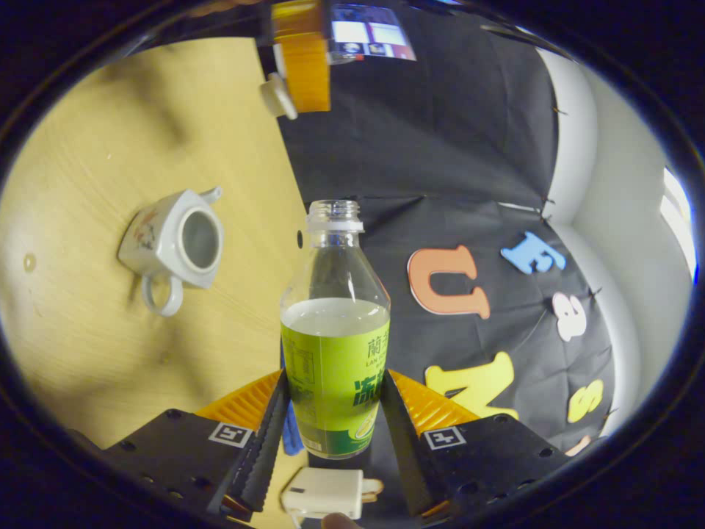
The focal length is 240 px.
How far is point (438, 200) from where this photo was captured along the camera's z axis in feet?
3.69

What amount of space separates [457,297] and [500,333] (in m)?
0.22

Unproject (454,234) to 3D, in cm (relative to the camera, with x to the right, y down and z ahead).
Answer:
(45.0, -15.4, 96.7)

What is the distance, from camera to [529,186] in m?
1.13

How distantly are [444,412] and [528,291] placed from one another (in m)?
0.99

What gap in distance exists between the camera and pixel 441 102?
908mm

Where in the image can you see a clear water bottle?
(335, 345)

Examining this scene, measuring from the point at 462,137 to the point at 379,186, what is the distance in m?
0.53

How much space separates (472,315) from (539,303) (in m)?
0.38

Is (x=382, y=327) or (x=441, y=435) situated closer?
(x=441, y=435)

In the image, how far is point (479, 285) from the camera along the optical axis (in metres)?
0.79

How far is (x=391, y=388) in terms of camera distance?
11.4cm

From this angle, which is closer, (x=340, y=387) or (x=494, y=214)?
(x=340, y=387)

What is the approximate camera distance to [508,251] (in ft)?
3.07

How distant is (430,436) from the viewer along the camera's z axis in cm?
6.0

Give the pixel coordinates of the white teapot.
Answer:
(177, 242)

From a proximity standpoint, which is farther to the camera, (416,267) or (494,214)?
(494,214)

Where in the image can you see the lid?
(276, 95)

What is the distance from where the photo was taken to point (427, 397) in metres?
0.10

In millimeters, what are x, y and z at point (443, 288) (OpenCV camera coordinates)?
(312, 91, 764)
